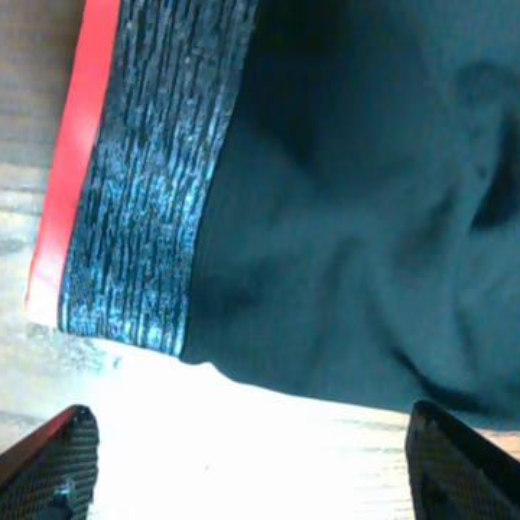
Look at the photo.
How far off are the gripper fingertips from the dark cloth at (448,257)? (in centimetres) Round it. 11
